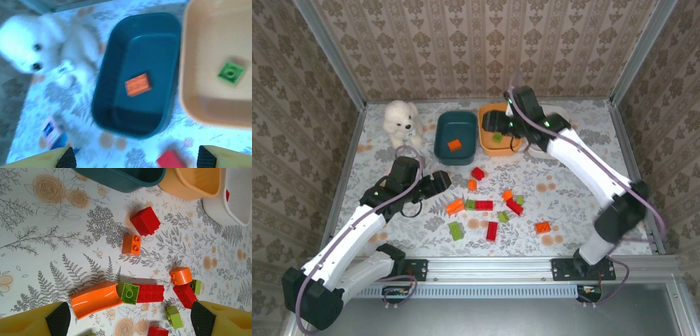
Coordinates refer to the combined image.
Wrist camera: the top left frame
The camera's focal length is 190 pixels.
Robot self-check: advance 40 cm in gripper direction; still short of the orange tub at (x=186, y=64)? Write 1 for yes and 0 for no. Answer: 0
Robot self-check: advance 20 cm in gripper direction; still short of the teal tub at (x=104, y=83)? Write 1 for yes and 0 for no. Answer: 1
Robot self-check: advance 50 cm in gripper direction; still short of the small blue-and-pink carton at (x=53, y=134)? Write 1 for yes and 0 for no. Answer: 0
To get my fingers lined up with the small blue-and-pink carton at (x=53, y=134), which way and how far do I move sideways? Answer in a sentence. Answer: In the left-right direction, the small blue-and-pink carton at (x=53, y=134) is displaced from the claw by 202 mm left.
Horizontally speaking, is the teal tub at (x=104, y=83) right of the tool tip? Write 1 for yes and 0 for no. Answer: 0
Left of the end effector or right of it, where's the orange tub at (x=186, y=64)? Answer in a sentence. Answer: To grasp the orange tub at (x=186, y=64), the jaws have to slide right.
